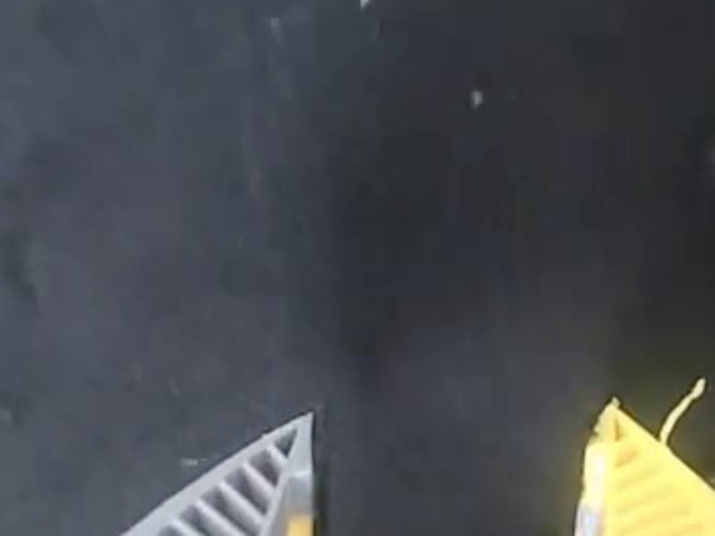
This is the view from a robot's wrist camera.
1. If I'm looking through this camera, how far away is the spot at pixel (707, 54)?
approximately 112 millimeters
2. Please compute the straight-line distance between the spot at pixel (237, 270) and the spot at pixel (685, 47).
approximately 63 millimeters
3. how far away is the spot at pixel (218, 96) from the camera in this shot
approximately 116 millimeters
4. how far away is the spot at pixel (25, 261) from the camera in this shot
approximately 125 millimeters
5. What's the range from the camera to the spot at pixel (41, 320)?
approximately 129 millimeters
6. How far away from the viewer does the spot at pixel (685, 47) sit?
approximately 112 millimeters
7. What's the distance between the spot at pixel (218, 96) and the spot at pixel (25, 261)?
approximately 35 millimeters
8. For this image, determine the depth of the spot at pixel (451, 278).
approximately 125 millimeters
